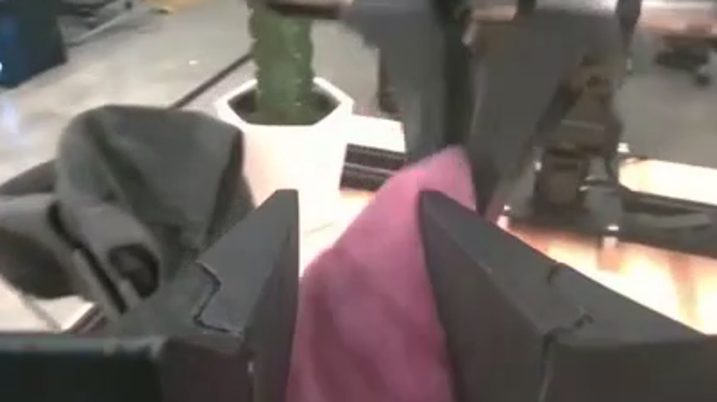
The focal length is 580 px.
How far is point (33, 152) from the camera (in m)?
2.61
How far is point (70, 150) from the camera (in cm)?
42.1
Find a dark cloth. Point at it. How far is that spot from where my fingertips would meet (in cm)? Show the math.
Where the fingertips would meet: pixel (361, 219), depth: about 11.0 cm
Dark cloth: pixel (138, 195), depth: about 48.0 cm
Ahead = object depth - fingertip depth = 48.0 - 11.0 = 37.0 cm
Right of the fingertips: about -15.0 cm
Down from the fingertips: about 4.5 cm
Straight-line distance = sqrt(ahead^2 + right^2 + down^2) = sqrt(37.0^2 + (-15.0)^2 + 4.5^2) = 40.2 cm
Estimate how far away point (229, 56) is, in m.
3.55
